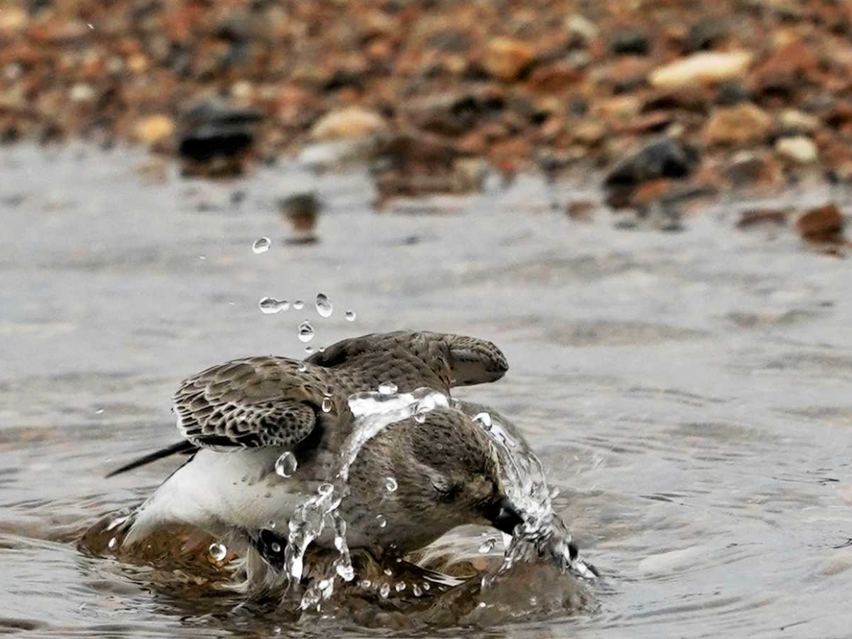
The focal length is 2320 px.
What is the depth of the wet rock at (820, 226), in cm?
1193.0
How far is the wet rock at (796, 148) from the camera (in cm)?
1322.7
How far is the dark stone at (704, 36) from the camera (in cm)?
1525.0
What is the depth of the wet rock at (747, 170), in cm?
1304.7
